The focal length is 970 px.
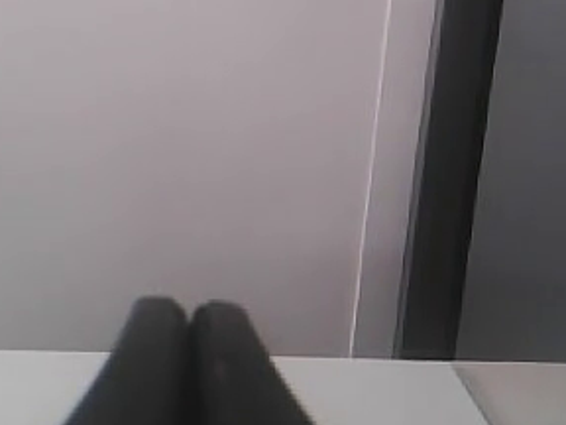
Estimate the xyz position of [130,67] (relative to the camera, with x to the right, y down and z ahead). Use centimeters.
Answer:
(-17.0, -16.1, 106.5)

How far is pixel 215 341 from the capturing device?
105 mm

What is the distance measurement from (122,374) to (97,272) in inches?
42.07

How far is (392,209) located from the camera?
3.792 feet

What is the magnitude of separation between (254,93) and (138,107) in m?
0.133

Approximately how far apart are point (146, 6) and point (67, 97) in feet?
0.447

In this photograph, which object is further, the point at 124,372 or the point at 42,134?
the point at 42,134

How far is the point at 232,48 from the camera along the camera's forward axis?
42.15 inches

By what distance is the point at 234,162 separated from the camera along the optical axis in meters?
1.116

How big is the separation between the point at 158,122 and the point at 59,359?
402 millimetres

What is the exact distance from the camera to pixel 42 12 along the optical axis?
40.65 inches

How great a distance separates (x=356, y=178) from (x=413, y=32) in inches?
7.05

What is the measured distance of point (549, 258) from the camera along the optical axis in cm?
108.6

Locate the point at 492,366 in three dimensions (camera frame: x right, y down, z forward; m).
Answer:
(0.164, 0.120, 0.807)

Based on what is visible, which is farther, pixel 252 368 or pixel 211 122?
pixel 211 122

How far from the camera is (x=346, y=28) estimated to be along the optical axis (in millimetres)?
1078

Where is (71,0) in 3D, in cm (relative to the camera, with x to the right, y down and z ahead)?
(-23.1, -23.1, 103.2)

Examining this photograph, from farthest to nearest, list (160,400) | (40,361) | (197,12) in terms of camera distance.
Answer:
(197,12)
(40,361)
(160,400)

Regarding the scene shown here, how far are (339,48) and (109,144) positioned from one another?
11.13 inches

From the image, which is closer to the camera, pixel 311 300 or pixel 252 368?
pixel 252 368

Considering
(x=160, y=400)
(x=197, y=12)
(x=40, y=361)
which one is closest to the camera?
(x=160, y=400)

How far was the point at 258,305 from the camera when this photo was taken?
46.55 inches

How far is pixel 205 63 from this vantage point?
107.3 centimetres
